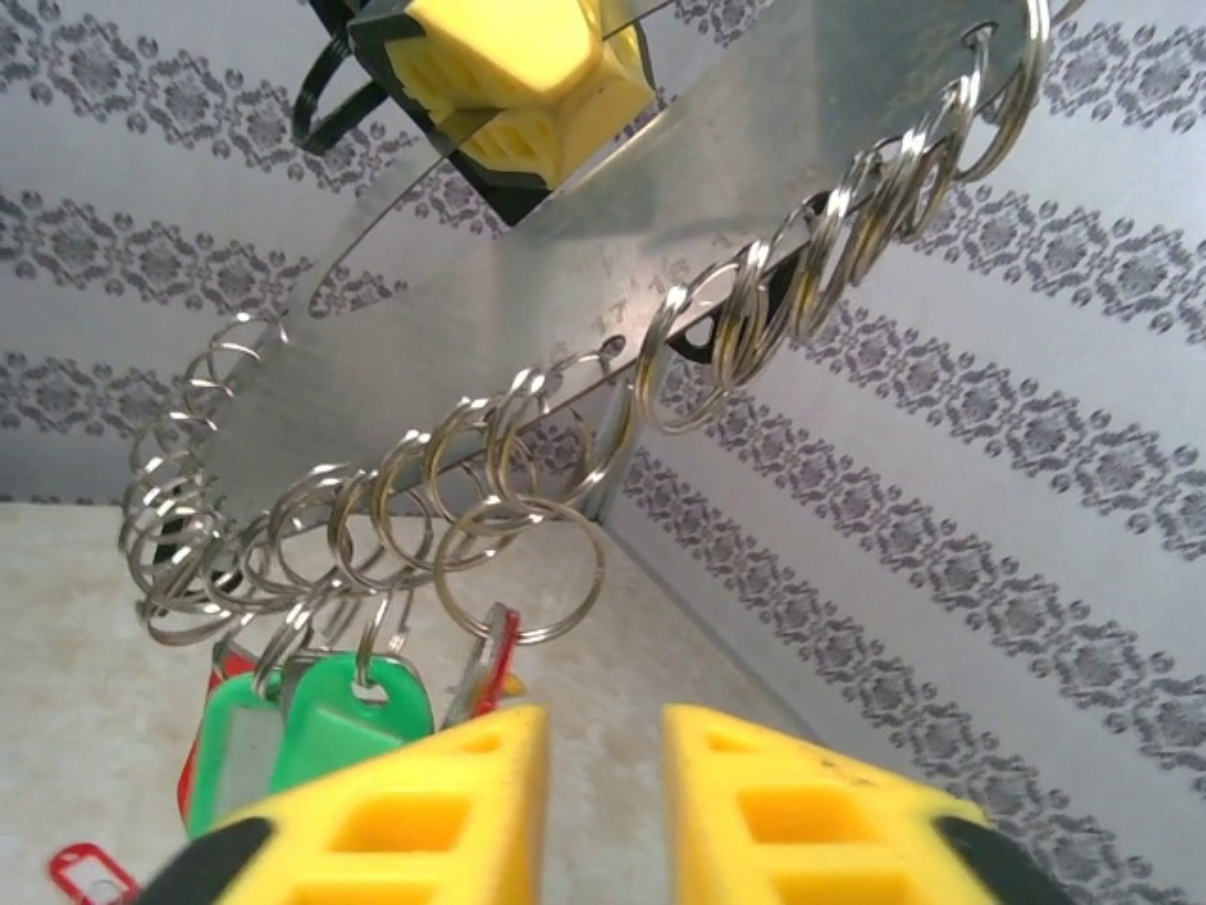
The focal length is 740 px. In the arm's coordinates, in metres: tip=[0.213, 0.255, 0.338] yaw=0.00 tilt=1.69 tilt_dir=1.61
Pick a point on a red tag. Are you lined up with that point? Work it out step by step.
Red tag: pixel (81, 868)
Going straight down, the gripper lands: below the image
Gap right in the image: about -0.157 m
Gap up in the image: about 0.207 m
Image right, in the arm's axes = (cos(yaw), sin(yaw)) = (cos(0.00), sin(0.00)) = (1.000, 0.000)
Image up, in the arm's axes = (-sin(yaw), cos(yaw)) = (0.000, 1.000)
Move = gap right * image right + gap up * image up = -0.157 * (1.000, 0.000) + 0.207 * (0.000, 1.000) = (-0.157, 0.207) m
Goal = tip + move = (0.213, 0.255) + (-0.157, 0.207) = (0.056, 0.462) m
Distance to move = sqrt((-0.157)^2 + 0.207^2) = 0.260 m
Lined up (within 0.02 m)? 0.260 >= 0.02, so no
